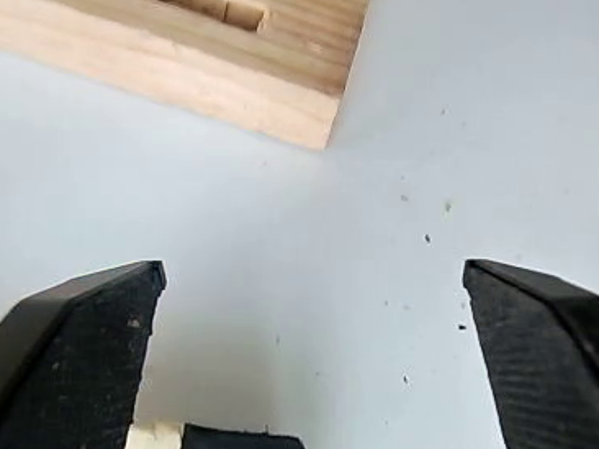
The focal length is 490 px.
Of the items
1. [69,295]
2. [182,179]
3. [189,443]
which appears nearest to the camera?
[69,295]

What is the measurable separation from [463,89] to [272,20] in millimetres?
90

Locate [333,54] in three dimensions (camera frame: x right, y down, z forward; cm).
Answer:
(1.2, -5.8, 17.3)

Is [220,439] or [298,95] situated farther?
[298,95]

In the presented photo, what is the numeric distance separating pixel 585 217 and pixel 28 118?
19.8 cm

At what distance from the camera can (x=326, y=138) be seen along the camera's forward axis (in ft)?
0.555

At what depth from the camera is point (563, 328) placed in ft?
0.214

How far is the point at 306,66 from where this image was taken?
166mm

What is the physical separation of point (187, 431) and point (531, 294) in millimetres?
86

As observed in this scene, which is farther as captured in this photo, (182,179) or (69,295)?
(182,179)

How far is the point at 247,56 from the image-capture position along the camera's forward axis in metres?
0.160

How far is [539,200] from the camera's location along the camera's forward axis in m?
0.190

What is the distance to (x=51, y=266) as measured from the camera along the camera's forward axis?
13.4 cm

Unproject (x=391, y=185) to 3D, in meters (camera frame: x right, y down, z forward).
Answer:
(0.033, -0.014, 0.177)

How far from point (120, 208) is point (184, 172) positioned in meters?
0.023

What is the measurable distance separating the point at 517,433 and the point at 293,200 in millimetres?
102

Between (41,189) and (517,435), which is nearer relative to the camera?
(517,435)

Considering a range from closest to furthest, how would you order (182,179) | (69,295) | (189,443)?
(69,295), (189,443), (182,179)

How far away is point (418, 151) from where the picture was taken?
18.8cm

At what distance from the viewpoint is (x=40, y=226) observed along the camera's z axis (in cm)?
13.9

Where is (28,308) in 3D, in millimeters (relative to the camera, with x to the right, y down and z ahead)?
(-38, 12, 69)

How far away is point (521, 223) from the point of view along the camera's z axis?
0.181 meters

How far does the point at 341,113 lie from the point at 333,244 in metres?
0.058
